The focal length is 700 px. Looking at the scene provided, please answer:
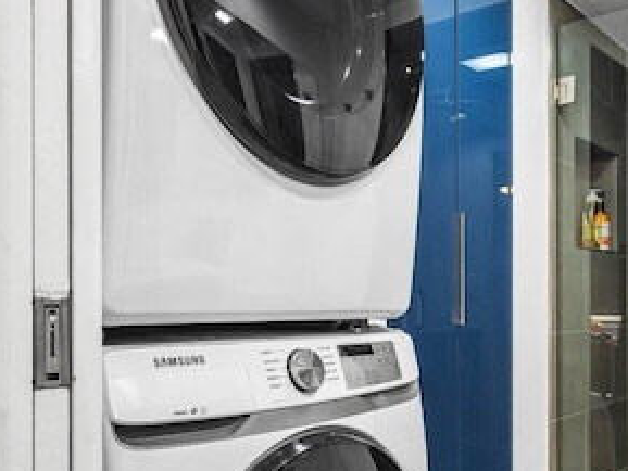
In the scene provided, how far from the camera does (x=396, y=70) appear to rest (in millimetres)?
1124

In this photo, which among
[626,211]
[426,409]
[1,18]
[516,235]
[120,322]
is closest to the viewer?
[1,18]

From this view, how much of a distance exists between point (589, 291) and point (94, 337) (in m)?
2.34

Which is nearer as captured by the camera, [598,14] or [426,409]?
[426,409]

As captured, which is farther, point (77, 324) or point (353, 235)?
point (353, 235)

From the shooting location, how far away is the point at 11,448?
2.00ft

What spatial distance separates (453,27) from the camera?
6.71 ft

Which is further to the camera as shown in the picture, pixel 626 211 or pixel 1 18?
pixel 626 211

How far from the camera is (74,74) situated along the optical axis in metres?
0.70

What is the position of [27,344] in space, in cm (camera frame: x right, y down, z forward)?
(-26, 10, 63)

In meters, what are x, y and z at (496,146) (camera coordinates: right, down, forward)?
(0.57, -0.27, 2.20)

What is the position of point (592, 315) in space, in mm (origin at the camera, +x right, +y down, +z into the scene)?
(1071, 316, 2651)

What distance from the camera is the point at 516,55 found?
238cm

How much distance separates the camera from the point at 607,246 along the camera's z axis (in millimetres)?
2714

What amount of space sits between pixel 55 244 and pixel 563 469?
2304mm

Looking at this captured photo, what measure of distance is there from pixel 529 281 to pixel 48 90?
196cm

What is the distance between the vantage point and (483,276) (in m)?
2.10

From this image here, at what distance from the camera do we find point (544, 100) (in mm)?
2514

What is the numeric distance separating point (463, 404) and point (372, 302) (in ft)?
3.30

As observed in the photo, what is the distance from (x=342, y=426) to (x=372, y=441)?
75mm

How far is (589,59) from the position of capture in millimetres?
2677

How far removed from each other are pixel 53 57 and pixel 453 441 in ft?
5.20

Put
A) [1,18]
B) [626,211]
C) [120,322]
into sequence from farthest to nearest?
[626,211]
[120,322]
[1,18]
